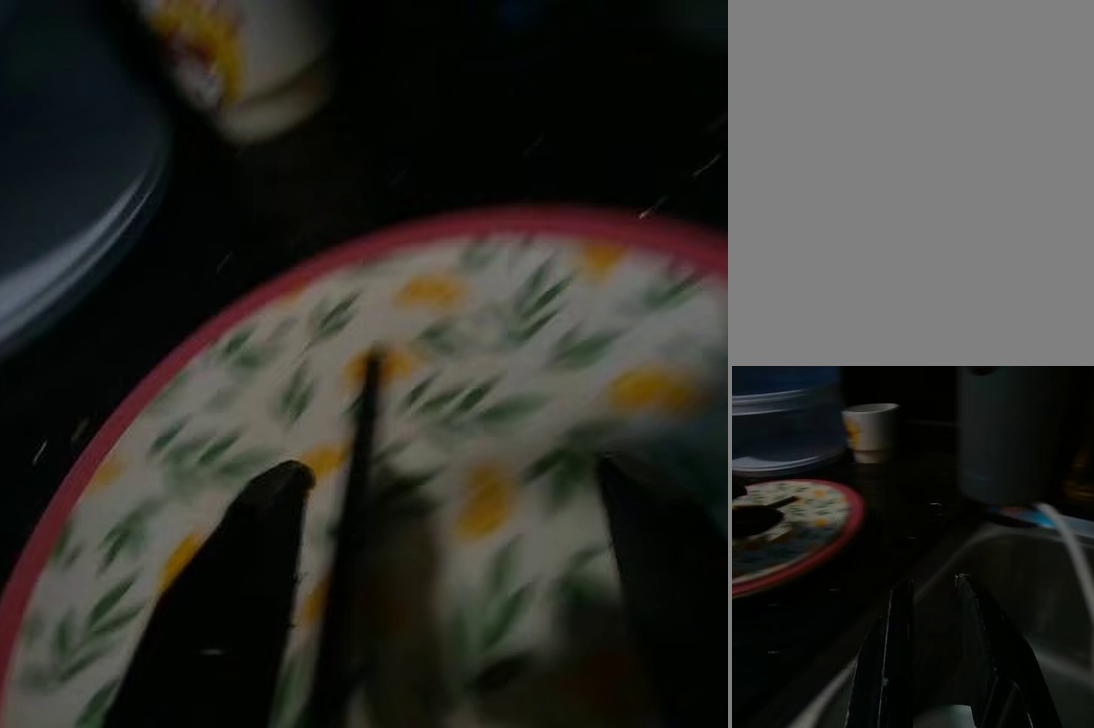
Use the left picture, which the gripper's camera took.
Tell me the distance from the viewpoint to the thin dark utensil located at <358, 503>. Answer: 6 inches
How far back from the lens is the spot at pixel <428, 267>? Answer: 7 inches
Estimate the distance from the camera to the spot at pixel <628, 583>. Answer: 3 inches
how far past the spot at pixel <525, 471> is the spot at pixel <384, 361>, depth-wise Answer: 1 inch
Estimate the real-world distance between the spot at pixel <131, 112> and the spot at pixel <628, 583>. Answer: 11 inches
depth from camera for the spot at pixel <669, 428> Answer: 5 inches
